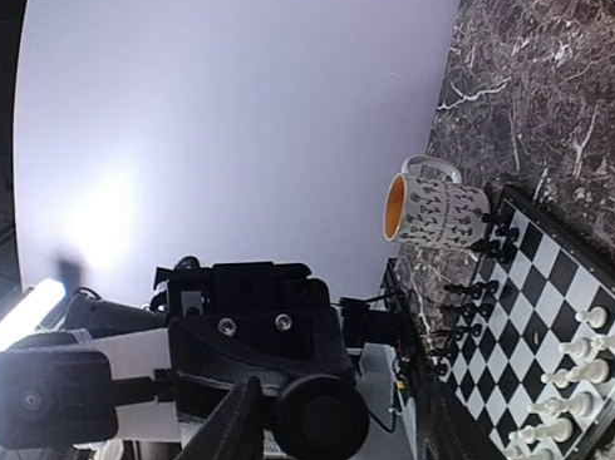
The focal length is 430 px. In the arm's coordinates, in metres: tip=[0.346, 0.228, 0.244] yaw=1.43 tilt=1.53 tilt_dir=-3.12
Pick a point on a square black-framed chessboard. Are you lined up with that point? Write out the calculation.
Square black-framed chessboard: at (552, 280)
Spot straight below the gripper: (340, 401)
Error right in the picture ≈ -0.117 m (as if seen from straight overhead; perspective puts the point's pixel right of the landing spot)
Error up in the picture ≈ 0.183 m
Picture right, in the arm's axes = (cos(yaw), sin(yaw)) = (cos(1.43), sin(1.43)) = (0.140, 0.990)
Picture up, in the arm's axes = (-sin(yaw), cos(yaw)) = (-0.990, 0.140)
Move = error right × picture right + error up × picture up = -0.117 × (0.140, 0.990) + 0.183 × (-0.990, 0.140) = (-0.198, -0.090) m
Target = tip + move = (0.346, 0.228) + (-0.198, -0.090) = (0.148, 0.138) m
Length of the move = √((-0.198)² + (-0.090)²) = 0.217 m
Lined up (within 0.02 m)? 0.217 ≥ 0.02, so no
